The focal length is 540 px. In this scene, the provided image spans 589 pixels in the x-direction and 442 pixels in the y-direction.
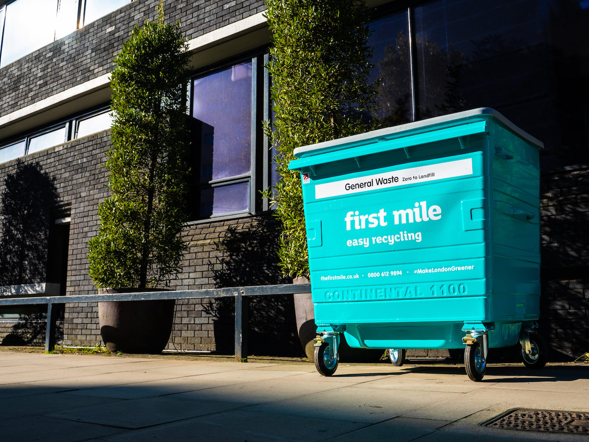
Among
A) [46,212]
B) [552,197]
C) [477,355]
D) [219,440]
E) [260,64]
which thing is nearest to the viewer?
[219,440]

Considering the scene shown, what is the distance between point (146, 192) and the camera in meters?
7.58

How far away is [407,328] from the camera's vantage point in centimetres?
376

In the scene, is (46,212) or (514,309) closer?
(514,309)

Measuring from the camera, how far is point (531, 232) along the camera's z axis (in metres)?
4.02

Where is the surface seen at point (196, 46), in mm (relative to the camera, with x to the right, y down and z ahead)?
(-1550, -2748, 8526)

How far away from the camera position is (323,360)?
407 centimetres

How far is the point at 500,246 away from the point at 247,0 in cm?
607

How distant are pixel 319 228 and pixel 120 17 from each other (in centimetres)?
765

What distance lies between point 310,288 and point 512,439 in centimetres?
276

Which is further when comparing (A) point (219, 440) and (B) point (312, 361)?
(B) point (312, 361)

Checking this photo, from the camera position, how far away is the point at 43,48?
11.4 m

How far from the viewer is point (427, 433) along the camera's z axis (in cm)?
217

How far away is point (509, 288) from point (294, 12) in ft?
13.1

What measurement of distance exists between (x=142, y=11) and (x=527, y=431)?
9.34 m

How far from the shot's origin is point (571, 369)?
4311 mm

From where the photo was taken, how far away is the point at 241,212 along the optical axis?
783 cm

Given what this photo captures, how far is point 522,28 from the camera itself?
19.8ft

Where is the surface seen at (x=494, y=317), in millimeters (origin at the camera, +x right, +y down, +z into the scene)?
(1260, 605, 3385)

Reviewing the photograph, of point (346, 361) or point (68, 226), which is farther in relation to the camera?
point (68, 226)

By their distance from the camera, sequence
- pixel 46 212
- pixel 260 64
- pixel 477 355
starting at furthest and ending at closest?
pixel 46 212
pixel 260 64
pixel 477 355

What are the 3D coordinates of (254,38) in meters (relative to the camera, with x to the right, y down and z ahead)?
(-0.60, -2.75, 8.14)

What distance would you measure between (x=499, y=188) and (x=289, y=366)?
2.62 meters
